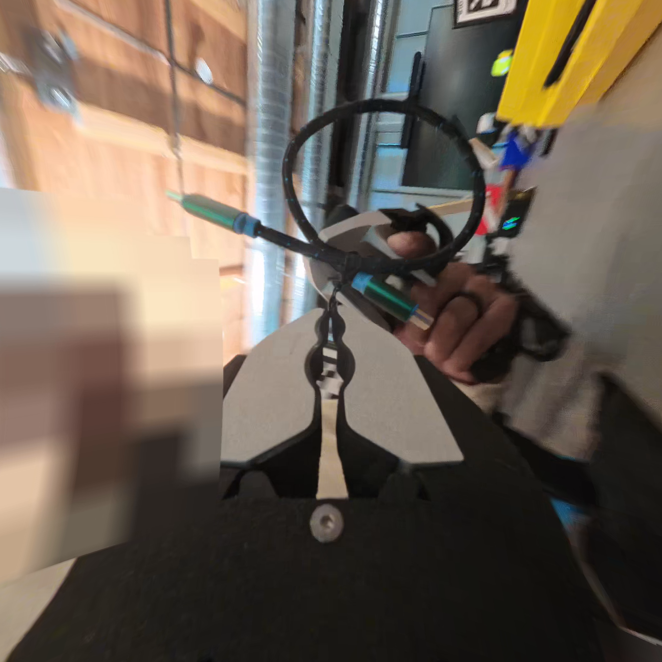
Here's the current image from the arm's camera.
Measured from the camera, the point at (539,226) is 45.0 centimeters away.
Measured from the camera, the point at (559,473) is 32.7 centimeters away.
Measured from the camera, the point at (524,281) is 43.7 centimeters away.
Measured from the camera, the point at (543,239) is 39.4 centimeters away.
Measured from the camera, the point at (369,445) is 6.7 centimeters away.
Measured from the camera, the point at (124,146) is 224.7 centimeters away.
